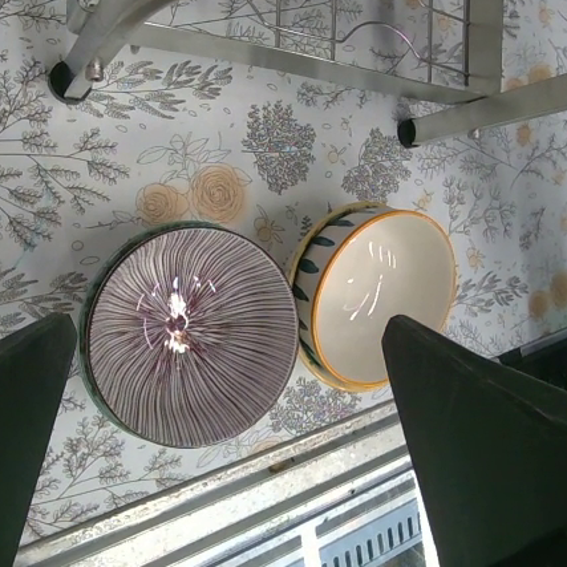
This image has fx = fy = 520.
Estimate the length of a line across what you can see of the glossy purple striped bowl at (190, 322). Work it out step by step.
True size ≈ 11.4 cm
Edge pixels: (189, 223), (189, 446)
Size in the image = 446 - 223 = 223 px
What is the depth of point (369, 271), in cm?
34.5
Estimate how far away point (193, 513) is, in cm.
34.0
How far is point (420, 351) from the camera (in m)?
0.12
